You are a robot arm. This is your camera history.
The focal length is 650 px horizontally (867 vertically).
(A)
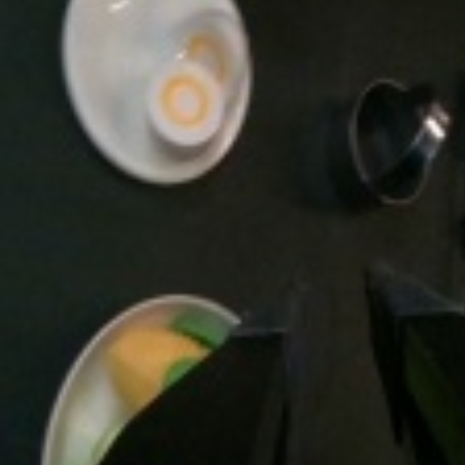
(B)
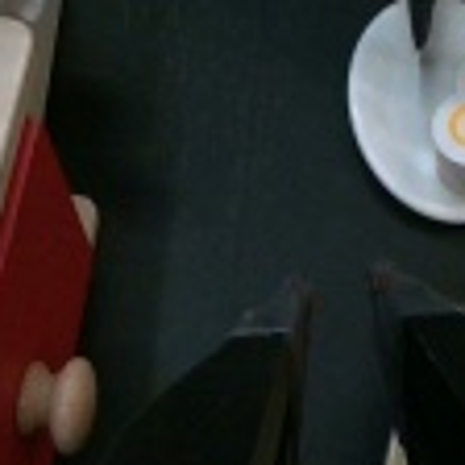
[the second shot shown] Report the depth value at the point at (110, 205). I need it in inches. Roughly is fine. Looking through the camera, the point at (110, 205) is about 12 inches away.
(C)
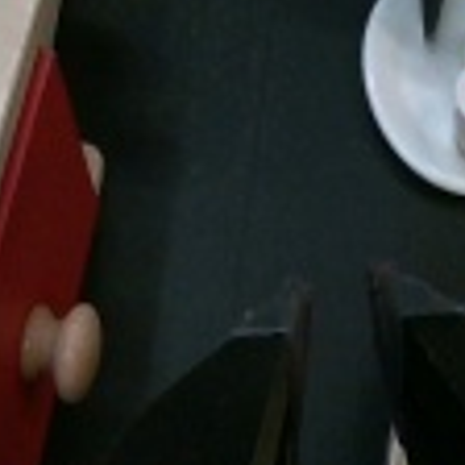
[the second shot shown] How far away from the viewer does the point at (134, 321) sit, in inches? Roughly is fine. Along the camera's viewing axis, the point at (134, 321) is 11 inches out.
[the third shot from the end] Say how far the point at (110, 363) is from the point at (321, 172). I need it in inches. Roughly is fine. The Euclidean distance from the point at (110, 363) to the point at (321, 172) measures 6 inches.
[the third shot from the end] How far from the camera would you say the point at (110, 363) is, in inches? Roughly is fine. The point at (110, 363) has a depth from the camera of 12 inches.
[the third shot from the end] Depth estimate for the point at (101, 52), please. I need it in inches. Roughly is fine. Along the camera's viewing axis, the point at (101, 52) is 13 inches out.
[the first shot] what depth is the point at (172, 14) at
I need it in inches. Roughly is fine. The point at (172, 14) is at a depth of 13 inches.
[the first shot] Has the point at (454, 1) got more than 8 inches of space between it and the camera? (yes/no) yes
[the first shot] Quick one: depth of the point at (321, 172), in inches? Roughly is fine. The range from the camera to the point at (321, 172) is 15 inches.
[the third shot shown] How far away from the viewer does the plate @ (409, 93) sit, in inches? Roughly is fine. Along the camera's viewing axis, the plate @ (409, 93) is 11 inches out.
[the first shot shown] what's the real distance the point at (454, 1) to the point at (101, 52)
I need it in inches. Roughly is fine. The direct distance between the point at (454, 1) and the point at (101, 52) works out to 9 inches.
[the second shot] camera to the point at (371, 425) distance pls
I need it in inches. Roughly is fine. The distance between the lens and the point at (371, 425) is 10 inches.
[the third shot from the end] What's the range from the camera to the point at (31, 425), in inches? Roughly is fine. The image puts the point at (31, 425) at a depth of 12 inches.
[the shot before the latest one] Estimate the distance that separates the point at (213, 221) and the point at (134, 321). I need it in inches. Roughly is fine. The distance separating the point at (213, 221) and the point at (134, 321) is roughly 2 inches.
